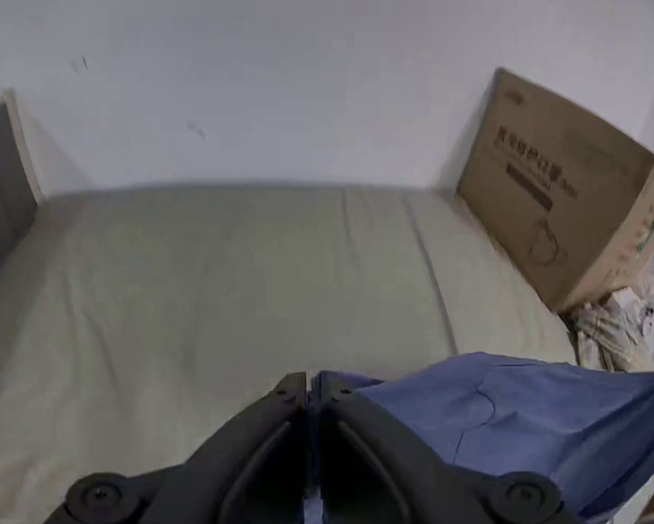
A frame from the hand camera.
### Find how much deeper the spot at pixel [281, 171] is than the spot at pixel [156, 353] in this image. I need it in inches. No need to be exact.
17 inches

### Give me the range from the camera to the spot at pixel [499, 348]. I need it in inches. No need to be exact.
22 inches

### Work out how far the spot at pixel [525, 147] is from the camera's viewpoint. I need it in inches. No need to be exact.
29 inches

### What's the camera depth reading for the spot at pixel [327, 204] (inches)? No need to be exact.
33 inches

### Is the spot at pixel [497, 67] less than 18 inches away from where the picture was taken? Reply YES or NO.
NO

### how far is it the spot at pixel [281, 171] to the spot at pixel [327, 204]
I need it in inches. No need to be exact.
7 inches

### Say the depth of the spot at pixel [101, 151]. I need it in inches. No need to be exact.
26 inches

